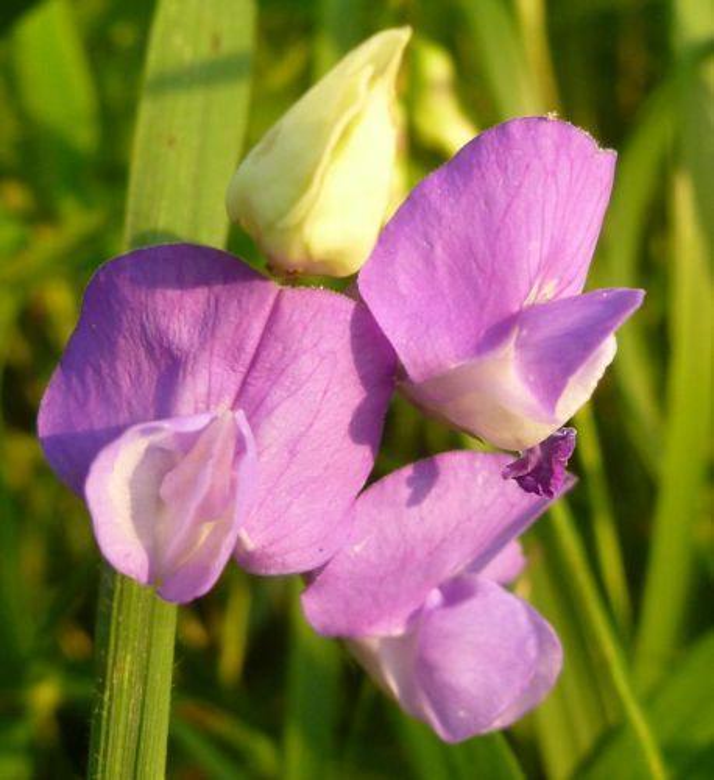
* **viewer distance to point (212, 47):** 12.9 cm
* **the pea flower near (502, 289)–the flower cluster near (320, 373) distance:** 1.0 cm
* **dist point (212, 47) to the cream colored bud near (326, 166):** 3.4 cm
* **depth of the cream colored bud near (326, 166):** 9.8 cm
